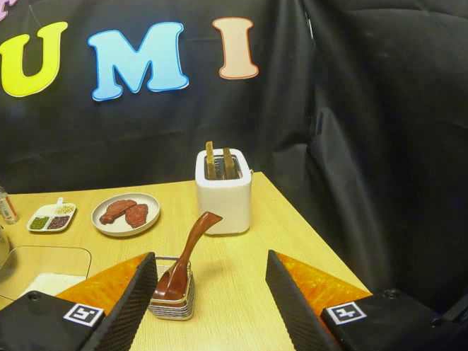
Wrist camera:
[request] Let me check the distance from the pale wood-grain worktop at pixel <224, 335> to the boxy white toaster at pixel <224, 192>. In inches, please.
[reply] around 12.4 inches
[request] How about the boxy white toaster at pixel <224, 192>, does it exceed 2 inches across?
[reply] yes
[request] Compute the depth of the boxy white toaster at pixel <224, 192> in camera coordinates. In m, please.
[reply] around 0.465 metres
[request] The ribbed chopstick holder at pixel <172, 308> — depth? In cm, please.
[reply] around 26.9 centimetres
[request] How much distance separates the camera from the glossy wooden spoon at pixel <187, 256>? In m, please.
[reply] around 0.316 metres
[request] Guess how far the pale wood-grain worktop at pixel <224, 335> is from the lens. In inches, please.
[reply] around 10.1 inches
